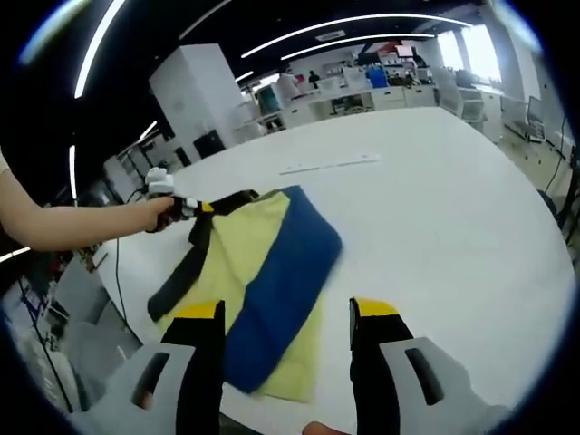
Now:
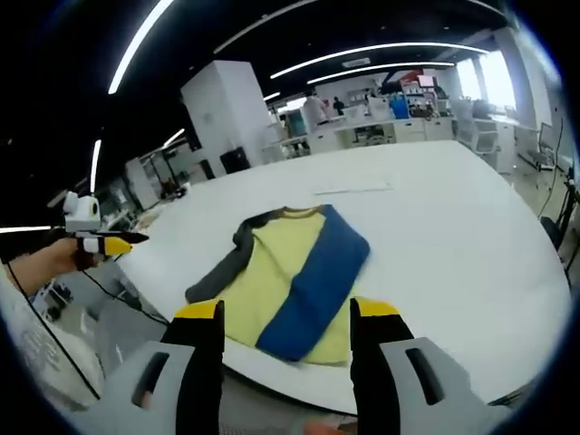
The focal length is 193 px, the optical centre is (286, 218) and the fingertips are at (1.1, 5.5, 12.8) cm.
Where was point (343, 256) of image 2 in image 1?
[308, 254]
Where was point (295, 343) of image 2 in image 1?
[250, 370]
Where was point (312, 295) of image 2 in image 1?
[270, 308]
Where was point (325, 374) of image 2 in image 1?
[282, 408]
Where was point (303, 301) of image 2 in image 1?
[259, 316]
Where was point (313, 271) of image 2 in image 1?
[272, 275]
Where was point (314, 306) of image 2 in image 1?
[271, 323]
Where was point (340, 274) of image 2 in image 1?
[305, 278]
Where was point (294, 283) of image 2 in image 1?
[248, 292]
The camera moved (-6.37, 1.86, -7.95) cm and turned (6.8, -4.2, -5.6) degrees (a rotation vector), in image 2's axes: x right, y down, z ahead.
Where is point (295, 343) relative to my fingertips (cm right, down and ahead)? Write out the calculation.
Same point in image 1: (250, 370)
Lens distortion: too large to triangulate
Depth ≈ 23.5 cm
Right of the camera ≈ 1.4 cm
Down from the camera ≈ 18.0 cm
From the fingertips = (right, down, depth) - fingertips = (1.4, 18.0, 23.5) - (1.1, 5.5, 12.8) = (0.3, 12.5, 10.7) cm
Between the fingers? no
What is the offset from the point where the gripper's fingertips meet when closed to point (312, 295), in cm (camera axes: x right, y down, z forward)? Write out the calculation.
Same point in image 1: (270, 308)
Lens distortion: too large to triangulate
Depth ≈ 29.7 cm
Right of the camera ≈ 4.3 cm
Down from the camera ≈ 12.8 cm
From the fingertips = (right, down, depth) - fingertips = (4.3, 12.8, 29.7) - (1.1, 5.5, 12.8) = (3.2, 7.3, 16.9) cm
Between the fingers? no
